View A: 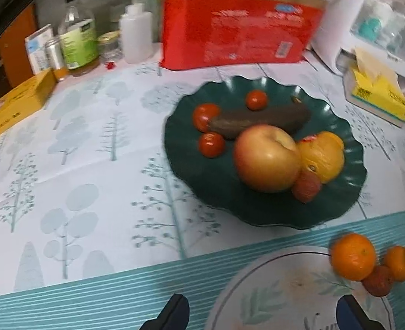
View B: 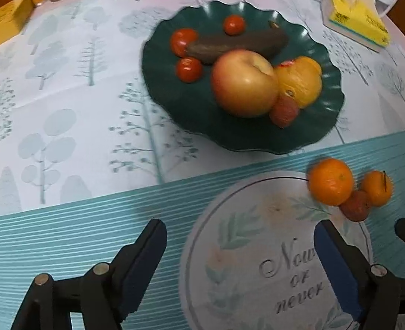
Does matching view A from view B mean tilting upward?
Yes
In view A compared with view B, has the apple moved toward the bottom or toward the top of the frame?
Toward the bottom
